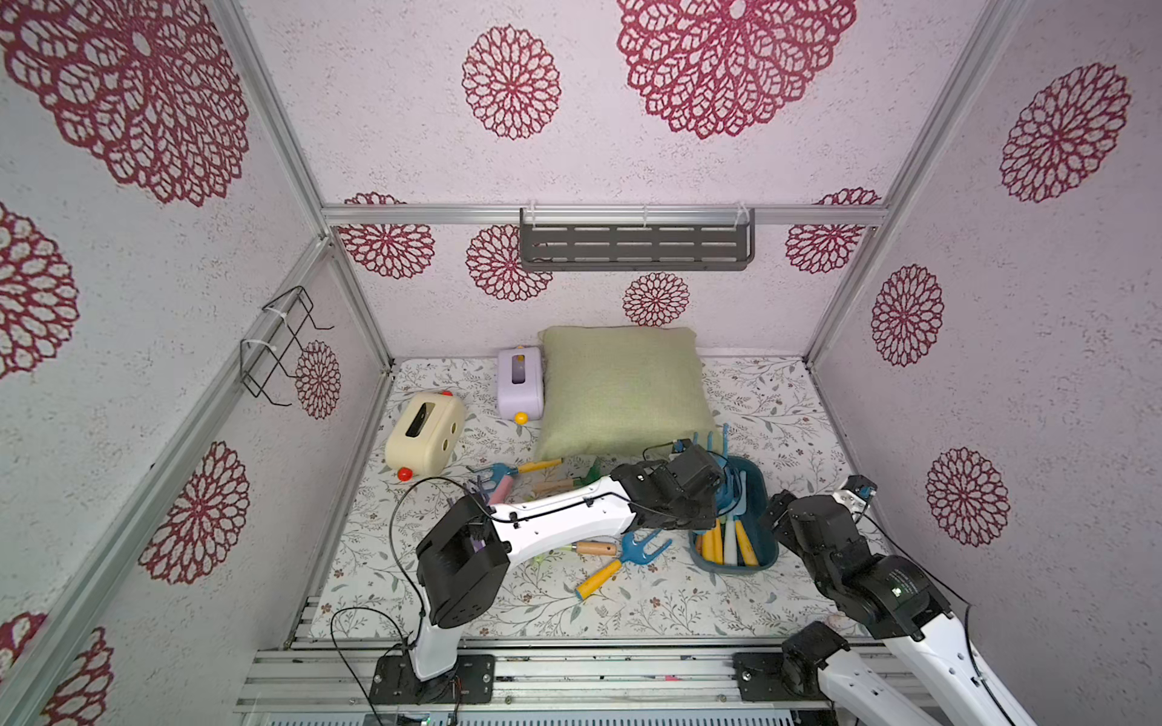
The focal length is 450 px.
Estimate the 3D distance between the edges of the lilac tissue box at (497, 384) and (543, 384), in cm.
10.8
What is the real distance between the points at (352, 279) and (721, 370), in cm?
95.4
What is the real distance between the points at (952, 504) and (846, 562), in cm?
47.4
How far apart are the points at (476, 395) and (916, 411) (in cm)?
97.8
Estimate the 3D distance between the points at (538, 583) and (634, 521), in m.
0.372
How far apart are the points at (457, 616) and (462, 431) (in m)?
0.640
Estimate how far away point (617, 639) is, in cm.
81.1
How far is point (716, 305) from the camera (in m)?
1.167
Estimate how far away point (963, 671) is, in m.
0.444
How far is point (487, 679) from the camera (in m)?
0.750
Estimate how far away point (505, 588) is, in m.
0.856
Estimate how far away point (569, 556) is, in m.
0.892
